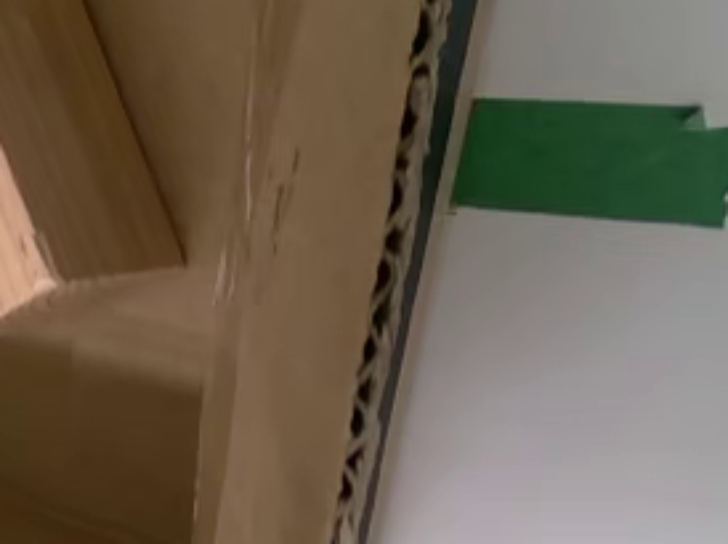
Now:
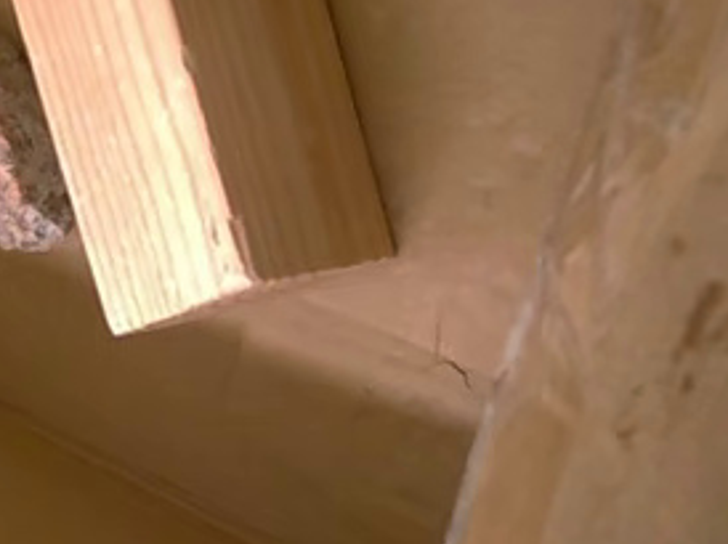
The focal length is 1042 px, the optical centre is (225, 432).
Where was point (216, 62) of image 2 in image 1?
[13, 113]
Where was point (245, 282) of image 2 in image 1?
[52, 284]
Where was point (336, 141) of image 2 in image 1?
[124, 174]
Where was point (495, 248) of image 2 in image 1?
hidden
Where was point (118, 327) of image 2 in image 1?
out of view
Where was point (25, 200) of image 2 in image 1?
out of view
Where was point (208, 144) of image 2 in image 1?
[11, 176]
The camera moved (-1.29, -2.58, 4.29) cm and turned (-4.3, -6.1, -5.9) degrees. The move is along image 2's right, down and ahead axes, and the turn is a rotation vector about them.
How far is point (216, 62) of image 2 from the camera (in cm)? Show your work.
Same point in image 1: (13, 113)
Lens distortion: small
Corrected for the turn = (13, 113) rotated by (4.3, 6.1, 5.9) degrees = (160, 16)
Shift in x = 160 - 216 = -56 px
Pixels from centre = 160 - 225 = -65 px
Depth = (focal length * move right - pixels from centre * move ahead) / shift = (1042 * (-1.29) - (-65) * 4.29) / (-56) = (-1344.18 - (-278.85)) / (-56) = -1065.33 / (-56) = 19.0 cm
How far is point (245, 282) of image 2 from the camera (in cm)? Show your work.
Same point in image 1: (52, 284)
Lens distortion: small
Corrected for the turn = (52, 284) rotated by (4.3, 6.1, 5.9) degrees = (183, 194)
Shift in y = 194 - 282 = -88 px
Pixels from centre = 194 - 432 = -238 px
Depth = (focal length * move down - pixels from centre * move ahead) / shift = (1042 * (-2.58) - (-238) * 4.29) / (-88) = (-2688.36 - (-1021.02)) / (-88) = -1667.34 / (-88) = 18.9 cm
